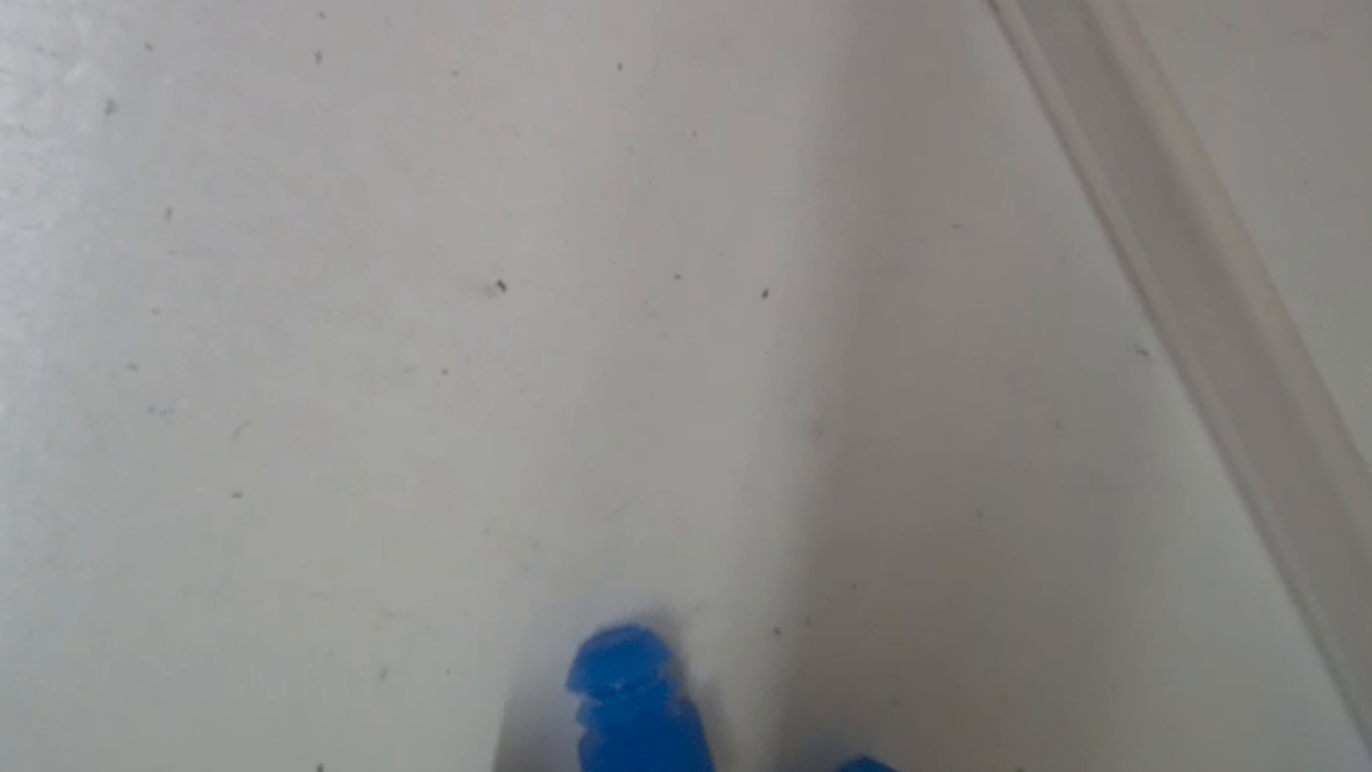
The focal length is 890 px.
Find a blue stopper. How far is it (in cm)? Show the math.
Pixel: (645, 750)
Opposite edges: (579, 749), (699, 718)
Size in the image = sqrt((699 - 579)**2 + (749 - 718)**2) = 124 px
Actual size ~ 1.5 cm
Distance = focal length * actual size / size in the image = 890 * 1.5 / 124 = 10.8 cm
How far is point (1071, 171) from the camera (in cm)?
13.4
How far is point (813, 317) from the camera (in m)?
0.124
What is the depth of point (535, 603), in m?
0.115
